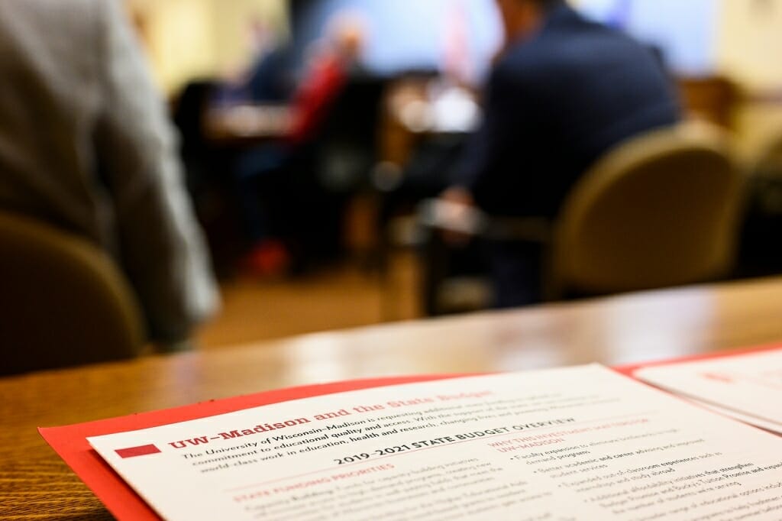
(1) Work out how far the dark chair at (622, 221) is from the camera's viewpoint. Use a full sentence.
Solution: The distance from the camera to the dark chair at (622, 221) is 3.41 metres.
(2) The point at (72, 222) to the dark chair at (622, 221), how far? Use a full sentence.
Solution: The distance from the point at (72, 222) to the dark chair at (622, 221) is 1.42 metres.
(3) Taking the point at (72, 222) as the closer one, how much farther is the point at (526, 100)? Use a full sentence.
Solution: The range offset of the point at (526, 100) beyond the point at (72, 222) is 1.00 metres.
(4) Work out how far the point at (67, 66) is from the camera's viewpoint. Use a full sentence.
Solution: The range from the camera to the point at (67, 66) is 2.58 metres.
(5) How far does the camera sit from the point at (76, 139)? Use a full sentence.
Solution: From where the picture was taken, the point at (76, 139) is about 2.59 metres away.
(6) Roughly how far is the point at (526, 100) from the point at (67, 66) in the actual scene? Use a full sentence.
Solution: From the point at (526, 100) to the point at (67, 66) it is 1.41 metres.
